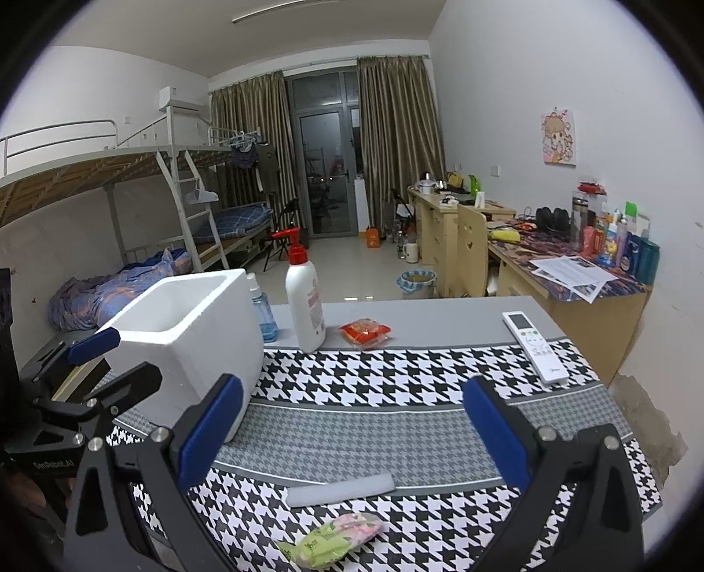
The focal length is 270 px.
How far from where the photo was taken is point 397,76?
2735mm

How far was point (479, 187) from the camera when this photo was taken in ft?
7.155

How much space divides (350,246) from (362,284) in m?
1.268

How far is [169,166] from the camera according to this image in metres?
1.689

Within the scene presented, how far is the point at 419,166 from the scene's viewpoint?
3357 mm

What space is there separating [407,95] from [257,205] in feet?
8.718

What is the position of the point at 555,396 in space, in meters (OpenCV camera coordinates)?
(0.286, 0.135, 0.281)

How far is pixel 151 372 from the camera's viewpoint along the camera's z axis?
118mm

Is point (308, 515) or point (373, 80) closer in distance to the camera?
point (308, 515)

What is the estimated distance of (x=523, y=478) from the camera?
0.179ft

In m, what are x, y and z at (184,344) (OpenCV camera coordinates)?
(-0.160, 0.043, 0.221)

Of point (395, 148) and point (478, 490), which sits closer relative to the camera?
point (478, 490)

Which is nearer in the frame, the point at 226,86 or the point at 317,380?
the point at 317,380

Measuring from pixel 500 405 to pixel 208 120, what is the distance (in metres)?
4.724

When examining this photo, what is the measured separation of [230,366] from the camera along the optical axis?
0.305 meters

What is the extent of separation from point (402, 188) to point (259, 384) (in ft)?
12.051

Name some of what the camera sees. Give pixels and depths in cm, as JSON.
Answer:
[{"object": "white foam strip", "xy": [340, 489], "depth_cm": 21.8}]

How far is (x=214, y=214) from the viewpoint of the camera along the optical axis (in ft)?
10.870
